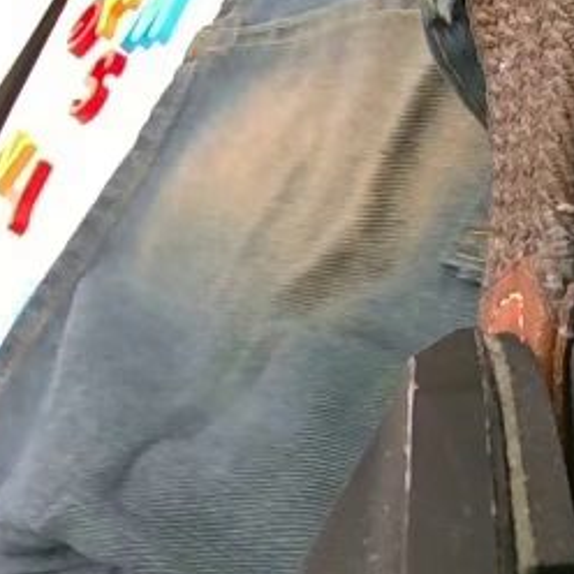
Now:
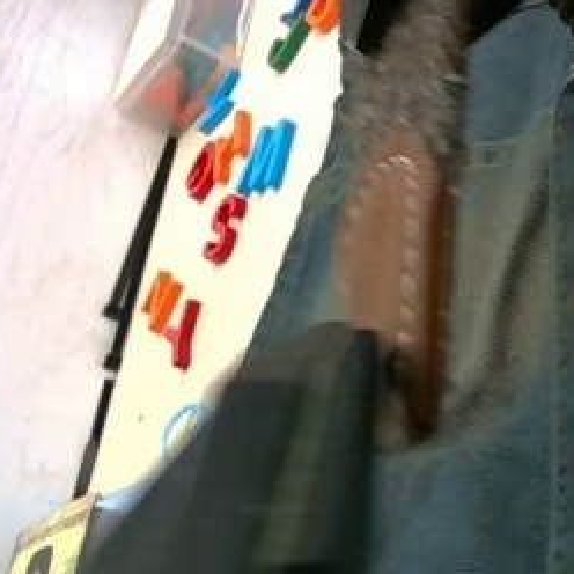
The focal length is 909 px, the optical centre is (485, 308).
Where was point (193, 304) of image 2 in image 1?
[43, 165]
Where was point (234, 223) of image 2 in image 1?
[109, 79]
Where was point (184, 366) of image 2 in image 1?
[19, 230]
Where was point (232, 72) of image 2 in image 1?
out of view
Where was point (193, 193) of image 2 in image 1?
[72, 48]
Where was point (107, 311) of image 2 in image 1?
out of view
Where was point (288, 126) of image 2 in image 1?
out of view
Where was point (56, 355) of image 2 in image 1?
out of view
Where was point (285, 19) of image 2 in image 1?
out of view
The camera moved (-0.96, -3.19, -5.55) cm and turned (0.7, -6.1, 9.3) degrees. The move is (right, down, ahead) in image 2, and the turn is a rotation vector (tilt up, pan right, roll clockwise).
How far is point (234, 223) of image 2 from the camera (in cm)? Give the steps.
Same point in image 1: (109, 79)
Lens distortion: small
With the camera's turn undone = (109, 79) rotated by (-0.7, 6.1, -9.3) degrees = (189, 153)
Shift in y = 153 - 223 = -70 px
Pixels from centre = 153 - 308 = -155 px
Depth = (focal length * move down - pixels from centre * move ahead) / shift = (909 * (-3.19) - (-155) * (-5.55)) / (-70) = (-2899.71 - 860.25) / (-70) = -3759.96 / (-70) = 53.7 cm
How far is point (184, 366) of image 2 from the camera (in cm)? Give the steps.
Same point in image 1: (19, 230)
Lens distortion: small
With the camera's turn undone = (19, 230) rotated by (-0.7, 6.1, -9.3) degrees = (130, 310)
Shift in y = 310 - 366 = -56 px
Pixels from centre = 310 - 308 = 2 px
Depth = (focal length * move down - pixels from centre * move ahead) / shift = (909 * (-3.19) - 2 * (-5.55)) / (-56) = (-2899.71 - (-11.1)) / (-56) = -2888.61 / (-56) = 51.6 cm
